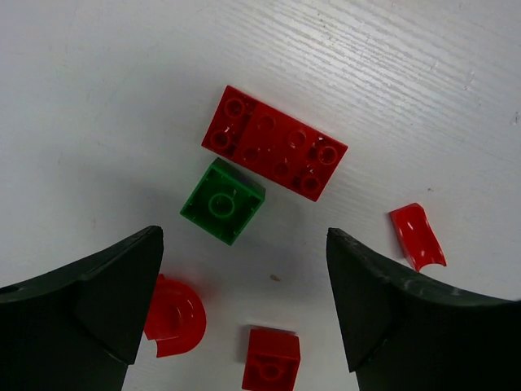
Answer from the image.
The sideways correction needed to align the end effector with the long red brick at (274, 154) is 1.5 centimetres to the right.
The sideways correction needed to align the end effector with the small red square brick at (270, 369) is 1.6 centimetres to the right.
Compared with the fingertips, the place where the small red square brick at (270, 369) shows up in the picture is lower.
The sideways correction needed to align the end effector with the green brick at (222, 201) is 1.1 centimetres to the left.
